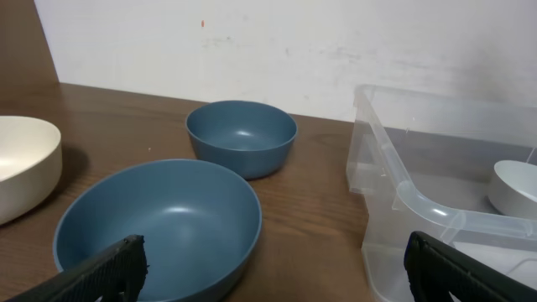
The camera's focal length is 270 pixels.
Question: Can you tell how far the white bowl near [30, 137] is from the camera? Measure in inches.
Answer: 13.7 inches.

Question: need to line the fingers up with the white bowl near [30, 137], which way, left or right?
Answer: Left.

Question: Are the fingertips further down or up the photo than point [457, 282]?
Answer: Up.

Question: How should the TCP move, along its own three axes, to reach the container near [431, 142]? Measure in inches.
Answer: Right: 9.8 inches / down: 3.9 inches / forward: 12.2 inches.

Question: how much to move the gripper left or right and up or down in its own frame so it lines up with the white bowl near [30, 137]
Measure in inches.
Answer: Left: 12.2 inches / down: 2.5 inches.

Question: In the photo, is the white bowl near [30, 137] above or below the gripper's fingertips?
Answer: Above.

